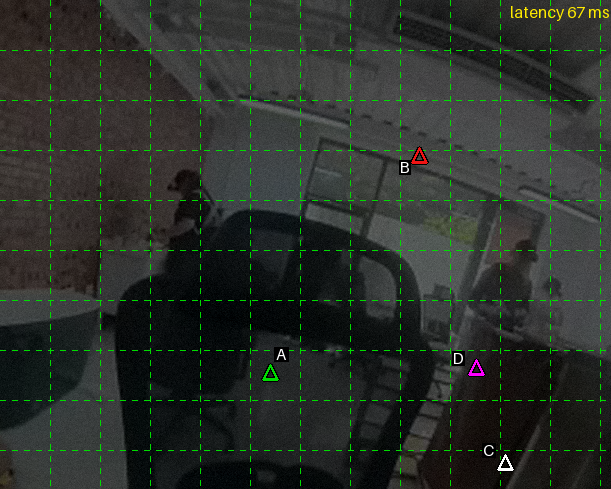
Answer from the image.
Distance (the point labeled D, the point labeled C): 0.45 m.
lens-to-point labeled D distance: 1.24 m.
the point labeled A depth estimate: 0.46 m.
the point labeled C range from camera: 1.08 m.
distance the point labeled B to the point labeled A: 4.18 m.
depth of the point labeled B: 4.15 m.
